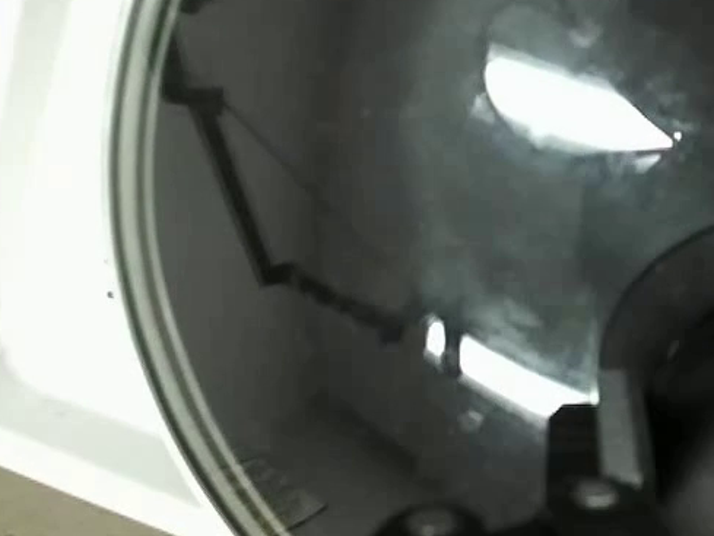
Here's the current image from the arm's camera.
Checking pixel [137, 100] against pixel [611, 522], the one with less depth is pixel [611, 522].
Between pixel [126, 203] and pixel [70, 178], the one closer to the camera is pixel [126, 203].
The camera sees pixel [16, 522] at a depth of 1458 mm.
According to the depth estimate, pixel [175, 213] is 229 mm from the camera.
